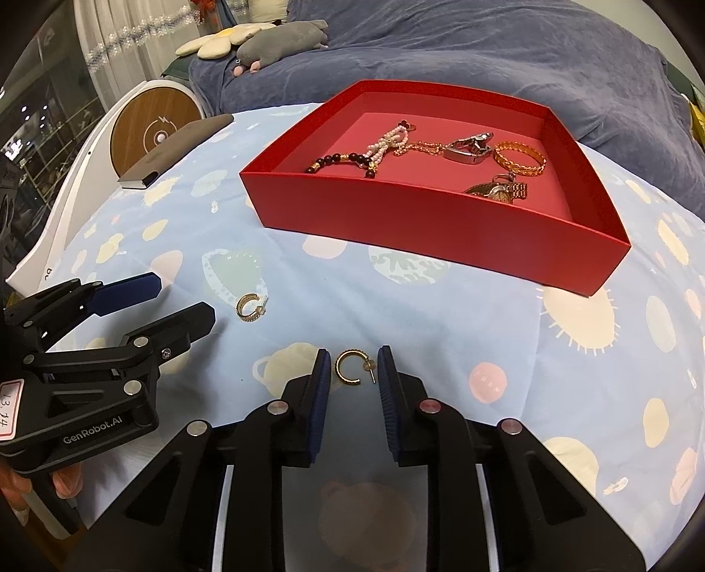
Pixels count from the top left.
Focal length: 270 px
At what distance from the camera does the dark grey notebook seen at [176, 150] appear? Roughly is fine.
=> roughly 33 centimeters
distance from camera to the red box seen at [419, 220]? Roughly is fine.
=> roughly 14 centimeters
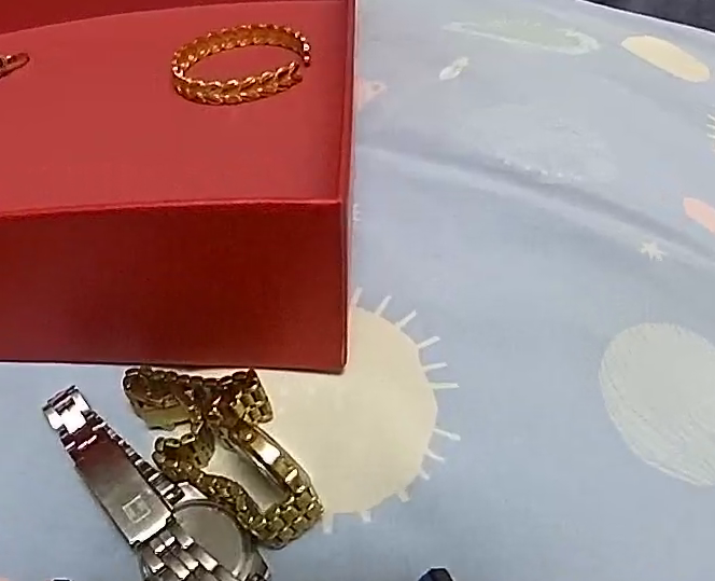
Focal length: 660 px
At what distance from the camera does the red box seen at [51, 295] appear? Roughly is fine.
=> roughly 14 centimeters
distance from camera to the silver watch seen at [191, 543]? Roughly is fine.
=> roughly 12 centimeters
